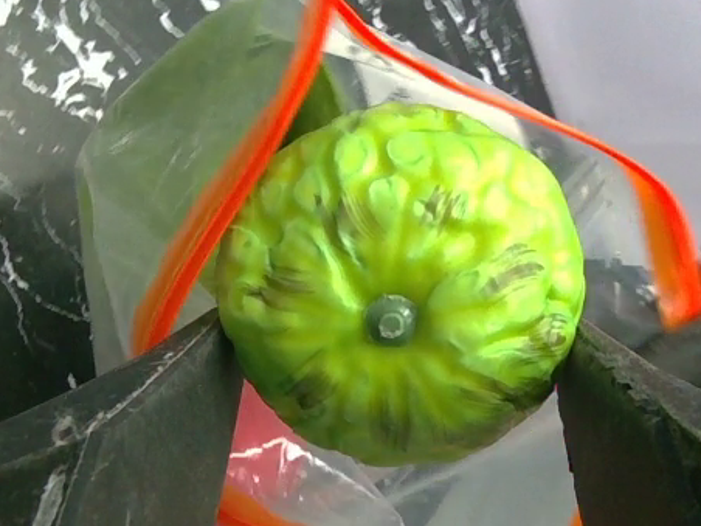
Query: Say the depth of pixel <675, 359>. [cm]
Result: approximately 15.9 cm
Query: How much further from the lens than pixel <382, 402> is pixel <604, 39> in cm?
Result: approximately 59.7 cm
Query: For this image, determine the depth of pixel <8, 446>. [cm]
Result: approximately 7.9 cm
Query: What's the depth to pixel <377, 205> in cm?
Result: approximately 11.2 cm
